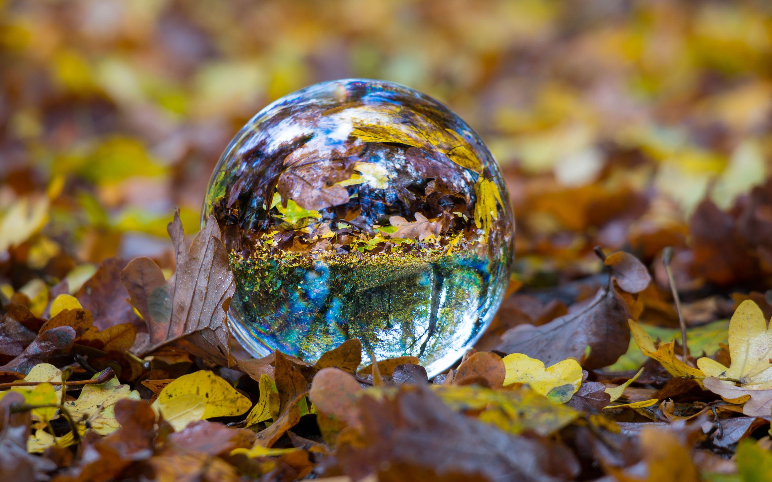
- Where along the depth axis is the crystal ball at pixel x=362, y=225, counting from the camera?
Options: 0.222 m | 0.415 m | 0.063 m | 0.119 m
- 0.222 m
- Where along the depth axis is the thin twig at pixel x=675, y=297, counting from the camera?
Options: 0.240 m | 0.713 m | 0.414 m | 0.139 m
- 0.240 m
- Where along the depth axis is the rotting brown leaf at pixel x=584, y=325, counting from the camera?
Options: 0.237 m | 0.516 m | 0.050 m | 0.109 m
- 0.237 m
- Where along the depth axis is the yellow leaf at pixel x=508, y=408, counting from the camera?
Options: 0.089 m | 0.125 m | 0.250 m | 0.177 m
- 0.177 m
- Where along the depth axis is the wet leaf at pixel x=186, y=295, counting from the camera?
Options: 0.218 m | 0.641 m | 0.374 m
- 0.218 m
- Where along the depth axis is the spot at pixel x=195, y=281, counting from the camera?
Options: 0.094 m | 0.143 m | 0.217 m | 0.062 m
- 0.217 m
